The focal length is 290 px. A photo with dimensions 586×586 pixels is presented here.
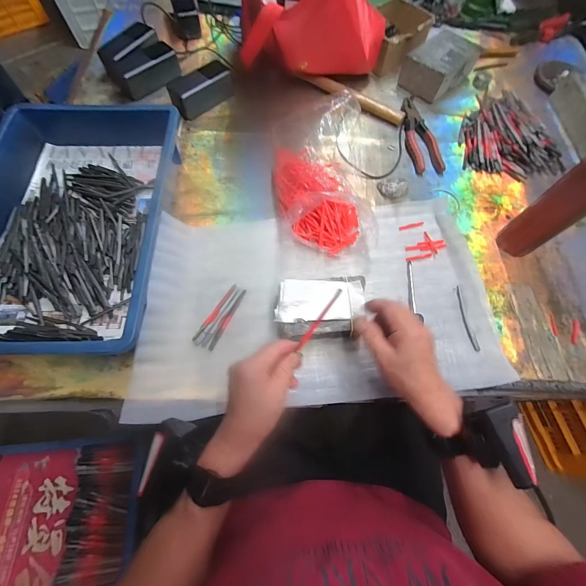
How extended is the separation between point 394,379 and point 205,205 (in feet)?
1.374

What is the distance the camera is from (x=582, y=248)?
503 millimetres

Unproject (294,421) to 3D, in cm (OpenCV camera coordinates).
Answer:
(0.2, 19.7, 44.4)

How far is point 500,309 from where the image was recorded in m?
0.453

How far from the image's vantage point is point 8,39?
4.849ft

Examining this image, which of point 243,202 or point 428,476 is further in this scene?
point 243,202

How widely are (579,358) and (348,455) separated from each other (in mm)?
365

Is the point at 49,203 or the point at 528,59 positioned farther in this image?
the point at 528,59

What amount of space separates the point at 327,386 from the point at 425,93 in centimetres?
65.8

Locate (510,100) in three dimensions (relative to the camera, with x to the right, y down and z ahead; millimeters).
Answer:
(486, -429, 646)

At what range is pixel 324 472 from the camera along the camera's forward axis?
1.370ft

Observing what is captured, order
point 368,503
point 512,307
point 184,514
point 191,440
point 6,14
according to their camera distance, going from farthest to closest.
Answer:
point 6,14
point 512,307
point 368,503
point 191,440
point 184,514

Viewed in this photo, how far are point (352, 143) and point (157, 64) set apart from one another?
1.491ft

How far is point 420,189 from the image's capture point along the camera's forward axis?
547 millimetres

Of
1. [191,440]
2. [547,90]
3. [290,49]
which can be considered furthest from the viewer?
[547,90]

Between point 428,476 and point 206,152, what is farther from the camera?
point 206,152

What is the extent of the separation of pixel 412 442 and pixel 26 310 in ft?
1.892

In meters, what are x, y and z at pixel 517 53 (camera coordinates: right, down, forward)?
(0.558, -0.594, 0.718)

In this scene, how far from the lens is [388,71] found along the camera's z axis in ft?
2.193

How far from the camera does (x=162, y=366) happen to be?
391 millimetres

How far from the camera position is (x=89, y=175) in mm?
518

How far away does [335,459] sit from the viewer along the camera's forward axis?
420 millimetres

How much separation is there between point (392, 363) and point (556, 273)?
1.319ft
